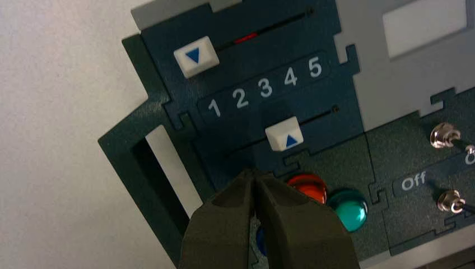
will need to grip the white bottom slider cap near (284, 134), how wide is it
Answer:
0.7 inches.
Please report the distance between the lens and the white top slider cap near (196, 58).
Answer:
4.4 inches.
Work out how far the white bottom slider cap near (284, 134) is from the camera's viewpoint.
Answer:
5.3 inches.
